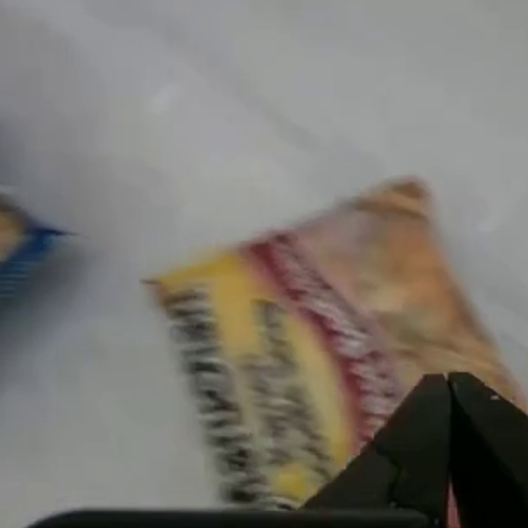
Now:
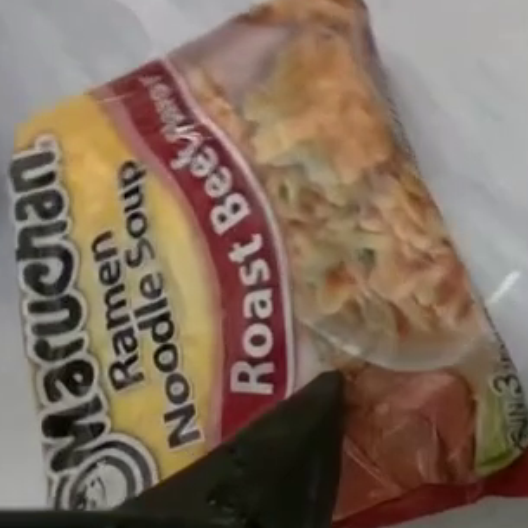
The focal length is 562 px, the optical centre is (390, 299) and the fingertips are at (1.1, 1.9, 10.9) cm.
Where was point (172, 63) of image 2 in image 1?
[296, 233]
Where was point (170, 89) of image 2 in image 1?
[295, 251]
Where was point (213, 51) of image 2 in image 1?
[328, 227]
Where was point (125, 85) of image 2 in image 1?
[259, 247]
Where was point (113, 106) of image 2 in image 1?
[250, 262]
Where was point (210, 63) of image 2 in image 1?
[326, 235]
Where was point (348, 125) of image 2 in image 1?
[435, 290]
